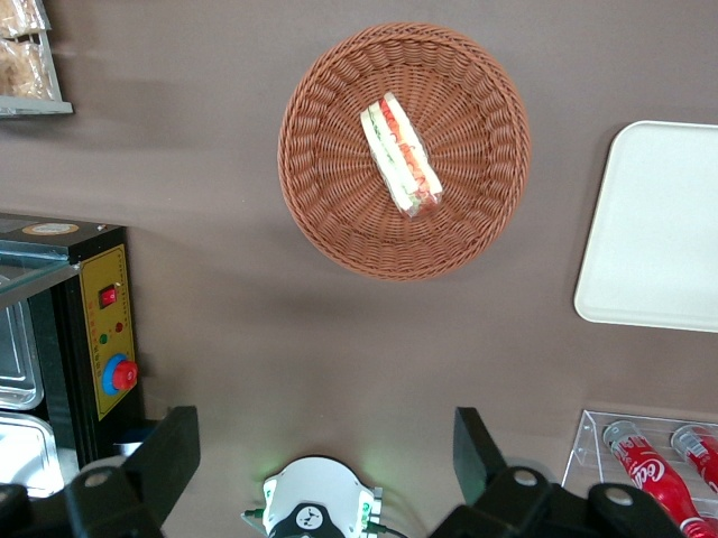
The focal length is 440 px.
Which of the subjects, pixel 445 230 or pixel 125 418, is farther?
pixel 125 418

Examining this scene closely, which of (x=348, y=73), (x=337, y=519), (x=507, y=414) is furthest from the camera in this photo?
(x=507, y=414)

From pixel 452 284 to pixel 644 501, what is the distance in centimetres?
52.1

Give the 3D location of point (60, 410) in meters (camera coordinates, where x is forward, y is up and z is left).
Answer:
(0.572, -0.180, 0.400)

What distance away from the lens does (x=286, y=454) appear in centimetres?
72.7

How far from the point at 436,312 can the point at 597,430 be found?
1.046 ft

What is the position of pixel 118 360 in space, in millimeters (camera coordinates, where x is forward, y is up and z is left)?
(617, -122, 347)

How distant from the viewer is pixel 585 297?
1.967 feet

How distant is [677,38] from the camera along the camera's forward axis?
495mm

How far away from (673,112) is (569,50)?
14.8 centimetres

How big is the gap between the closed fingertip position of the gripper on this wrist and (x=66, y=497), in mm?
85

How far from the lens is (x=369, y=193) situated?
0.56 metres

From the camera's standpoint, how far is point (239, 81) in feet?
1.78

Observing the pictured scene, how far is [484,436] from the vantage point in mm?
126

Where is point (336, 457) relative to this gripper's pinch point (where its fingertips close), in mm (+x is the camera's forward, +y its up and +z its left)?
(559, -252, 31)

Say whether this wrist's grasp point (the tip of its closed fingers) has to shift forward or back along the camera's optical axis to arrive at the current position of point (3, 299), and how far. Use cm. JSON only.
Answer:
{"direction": "forward", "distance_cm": 25.0}

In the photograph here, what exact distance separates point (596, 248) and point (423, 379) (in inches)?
12.00

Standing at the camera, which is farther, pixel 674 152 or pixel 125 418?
pixel 125 418

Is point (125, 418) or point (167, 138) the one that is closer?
point (167, 138)

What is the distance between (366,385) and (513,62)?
0.48m

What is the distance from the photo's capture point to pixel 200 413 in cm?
71.1

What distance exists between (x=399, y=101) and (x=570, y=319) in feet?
1.25

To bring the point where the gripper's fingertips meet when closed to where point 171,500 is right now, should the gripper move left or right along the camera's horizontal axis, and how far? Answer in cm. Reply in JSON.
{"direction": "left", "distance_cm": 4.4}

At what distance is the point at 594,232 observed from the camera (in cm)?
56.9

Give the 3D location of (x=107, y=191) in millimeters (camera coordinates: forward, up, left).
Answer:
(601, 117, 354)

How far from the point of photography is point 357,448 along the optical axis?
0.71 m

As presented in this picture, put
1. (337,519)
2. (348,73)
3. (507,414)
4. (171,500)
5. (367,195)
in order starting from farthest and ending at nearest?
1. (507,414)
2. (337,519)
3. (367,195)
4. (348,73)
5. (171,500)
